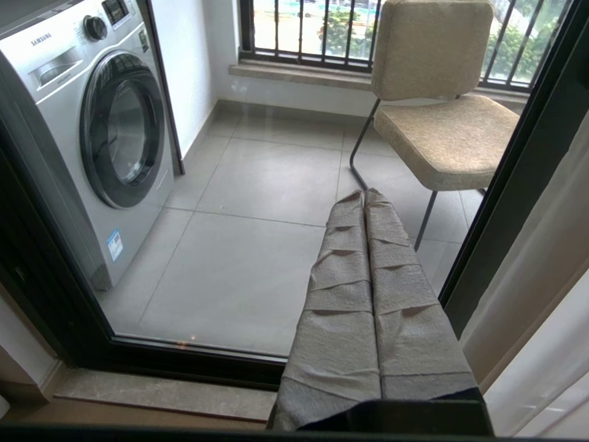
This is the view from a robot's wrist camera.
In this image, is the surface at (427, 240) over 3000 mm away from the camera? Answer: No.
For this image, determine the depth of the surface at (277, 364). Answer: That's 110.6 cm.
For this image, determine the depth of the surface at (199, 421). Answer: Its depth is about 105.6 cm.
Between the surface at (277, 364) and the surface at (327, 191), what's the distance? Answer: Close to 77.6 cm.
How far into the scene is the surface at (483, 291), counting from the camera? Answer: I'd say 73.7 cm.
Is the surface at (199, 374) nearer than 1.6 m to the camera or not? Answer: Yes.
